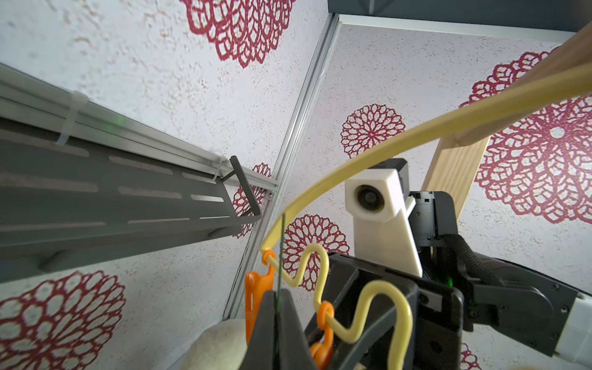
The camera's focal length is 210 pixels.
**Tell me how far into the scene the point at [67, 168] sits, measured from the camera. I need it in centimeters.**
15.7 centimeters

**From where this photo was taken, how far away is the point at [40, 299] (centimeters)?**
21.4 centimeters

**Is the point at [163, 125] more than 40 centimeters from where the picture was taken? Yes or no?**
No

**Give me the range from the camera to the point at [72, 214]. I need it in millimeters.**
143 millimeters

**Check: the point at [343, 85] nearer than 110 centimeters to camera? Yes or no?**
Yes

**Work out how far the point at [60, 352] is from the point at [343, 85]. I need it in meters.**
0.759 meters

